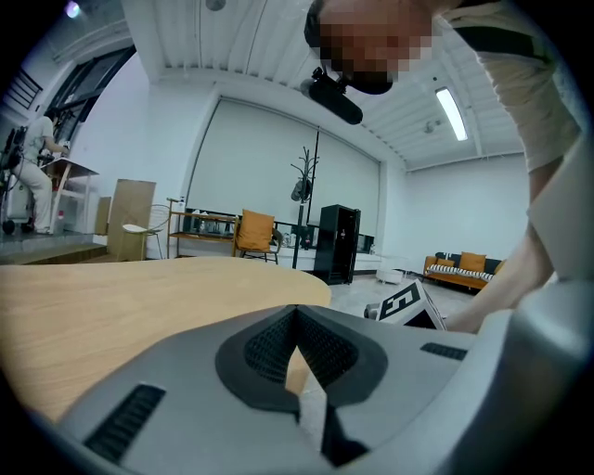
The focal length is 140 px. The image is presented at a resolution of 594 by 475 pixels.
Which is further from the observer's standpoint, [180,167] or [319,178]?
[319,178]

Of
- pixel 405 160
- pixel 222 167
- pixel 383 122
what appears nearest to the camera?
pixel 222 167

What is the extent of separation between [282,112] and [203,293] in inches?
107.43

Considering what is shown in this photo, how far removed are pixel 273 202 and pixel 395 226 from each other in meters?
2.802

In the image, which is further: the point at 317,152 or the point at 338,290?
the point at 317,152

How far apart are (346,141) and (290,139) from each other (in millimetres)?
1211

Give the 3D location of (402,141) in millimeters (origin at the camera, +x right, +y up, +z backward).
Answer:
(2289, 2072, -2277)

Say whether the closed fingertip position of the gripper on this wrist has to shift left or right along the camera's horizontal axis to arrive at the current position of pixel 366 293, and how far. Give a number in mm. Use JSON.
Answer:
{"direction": "right", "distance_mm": 856}

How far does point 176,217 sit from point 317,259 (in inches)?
74.00

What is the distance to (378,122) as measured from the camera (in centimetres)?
202.3

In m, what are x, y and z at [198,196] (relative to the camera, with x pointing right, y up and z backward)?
(-1.266, 0.536, -1.588)

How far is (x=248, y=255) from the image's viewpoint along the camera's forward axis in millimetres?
1703

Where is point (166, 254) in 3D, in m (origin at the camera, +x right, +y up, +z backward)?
(-1.481, -0.198, -1.287)

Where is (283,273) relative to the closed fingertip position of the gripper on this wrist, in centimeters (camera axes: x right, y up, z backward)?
(-5.2, -7.4, -38.5)

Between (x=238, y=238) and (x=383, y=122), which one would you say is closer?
(x=238, y=238)

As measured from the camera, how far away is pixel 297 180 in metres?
2.112

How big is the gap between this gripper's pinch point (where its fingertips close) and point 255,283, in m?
0.278

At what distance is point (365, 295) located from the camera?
4.999ft

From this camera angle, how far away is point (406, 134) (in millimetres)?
2018

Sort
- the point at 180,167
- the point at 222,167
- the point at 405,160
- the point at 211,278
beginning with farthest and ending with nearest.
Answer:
the point at 405,160 > the point at 222,167 > the point at 180,167 > the point at 211,278

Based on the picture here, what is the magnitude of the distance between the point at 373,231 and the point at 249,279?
3.104 meters

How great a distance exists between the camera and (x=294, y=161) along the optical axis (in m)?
2.073

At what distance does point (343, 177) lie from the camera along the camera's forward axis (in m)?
2.455

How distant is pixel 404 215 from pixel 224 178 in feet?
12.766

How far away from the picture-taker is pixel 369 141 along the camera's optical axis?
2355 millimetres

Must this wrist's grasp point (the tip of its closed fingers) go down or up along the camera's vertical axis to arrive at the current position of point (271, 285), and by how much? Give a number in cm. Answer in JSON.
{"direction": "down", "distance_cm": 7.3}

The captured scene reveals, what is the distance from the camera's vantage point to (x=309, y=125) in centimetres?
210.1
